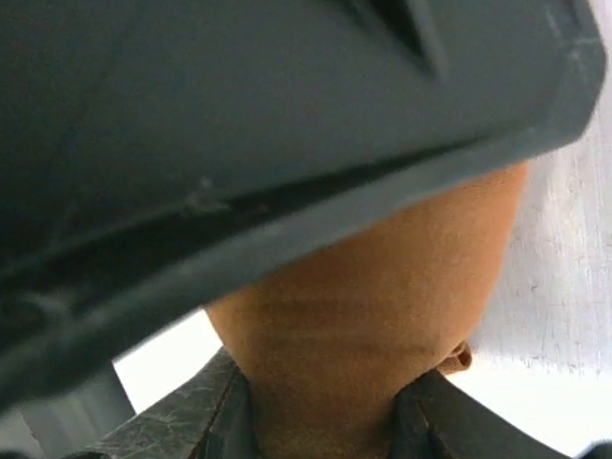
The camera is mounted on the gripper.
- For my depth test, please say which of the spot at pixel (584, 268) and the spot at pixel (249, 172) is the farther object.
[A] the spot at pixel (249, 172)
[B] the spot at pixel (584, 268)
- [B] the spot at pixel (584, 268)
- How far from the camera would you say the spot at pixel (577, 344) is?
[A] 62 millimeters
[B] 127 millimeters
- [B] 127 millimeters
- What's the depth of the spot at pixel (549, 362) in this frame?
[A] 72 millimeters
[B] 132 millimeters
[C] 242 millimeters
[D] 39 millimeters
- [B] 132 millimeters
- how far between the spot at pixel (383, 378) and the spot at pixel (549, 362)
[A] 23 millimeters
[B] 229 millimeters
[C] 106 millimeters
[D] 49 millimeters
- [D] 49 millimeters
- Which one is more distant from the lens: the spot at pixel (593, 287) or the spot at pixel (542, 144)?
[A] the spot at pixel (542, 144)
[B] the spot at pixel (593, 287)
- [B] the spot at pixel (593, 287)
